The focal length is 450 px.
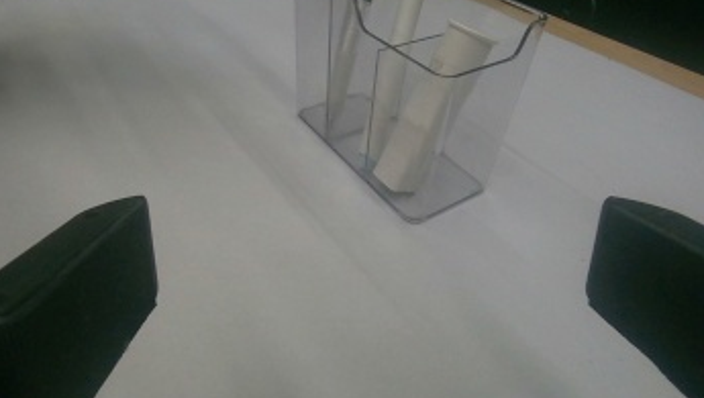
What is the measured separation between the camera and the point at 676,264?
0.231ft

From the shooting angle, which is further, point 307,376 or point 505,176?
point 505,176

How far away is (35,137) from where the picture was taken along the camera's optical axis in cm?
26.6

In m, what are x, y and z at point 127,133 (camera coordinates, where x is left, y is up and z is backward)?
(0.145, 0.042, -0.276)

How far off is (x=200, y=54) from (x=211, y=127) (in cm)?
11.3

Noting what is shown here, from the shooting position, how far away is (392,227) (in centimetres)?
23.6

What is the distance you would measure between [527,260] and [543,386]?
0.214 ft

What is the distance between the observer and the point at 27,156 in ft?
0.83

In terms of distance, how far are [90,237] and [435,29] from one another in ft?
0.74

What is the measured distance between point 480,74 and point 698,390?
0.14 meters

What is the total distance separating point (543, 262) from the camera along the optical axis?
227 millimetres

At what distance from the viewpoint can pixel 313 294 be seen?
20.1 centimetres

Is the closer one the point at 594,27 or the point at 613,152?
the point at 613,152

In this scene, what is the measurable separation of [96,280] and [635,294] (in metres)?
0.09

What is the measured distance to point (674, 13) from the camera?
5.404ft

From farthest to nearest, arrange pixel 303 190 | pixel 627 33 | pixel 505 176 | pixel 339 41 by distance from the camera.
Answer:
1. pixel 627 33
2. pixel 505 176
3. pixel 303 190
4. pixel 339 41

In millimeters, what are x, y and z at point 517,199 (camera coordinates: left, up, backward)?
(-94, 0, -261)

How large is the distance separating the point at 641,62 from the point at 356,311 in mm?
428

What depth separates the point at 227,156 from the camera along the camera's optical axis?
26.8 centimetres

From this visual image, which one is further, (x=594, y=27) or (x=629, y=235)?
(x=594, y=27)

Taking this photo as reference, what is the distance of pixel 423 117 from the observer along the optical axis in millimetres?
196

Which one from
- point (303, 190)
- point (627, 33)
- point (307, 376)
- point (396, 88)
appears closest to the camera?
point (307, 376)

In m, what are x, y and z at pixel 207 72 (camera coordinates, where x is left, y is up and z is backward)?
(0.116, 0.101, -0.342)
